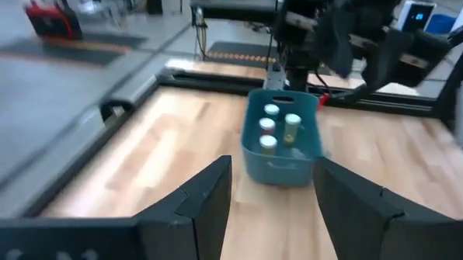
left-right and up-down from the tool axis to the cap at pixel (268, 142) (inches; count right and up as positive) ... 0.7, -4.9
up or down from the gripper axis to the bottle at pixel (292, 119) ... down
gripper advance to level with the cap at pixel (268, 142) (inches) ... 11.8
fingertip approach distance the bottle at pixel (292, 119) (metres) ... 0.375
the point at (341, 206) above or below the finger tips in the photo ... below
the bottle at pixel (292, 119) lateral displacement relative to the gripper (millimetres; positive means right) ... 71
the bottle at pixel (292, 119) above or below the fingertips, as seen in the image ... above
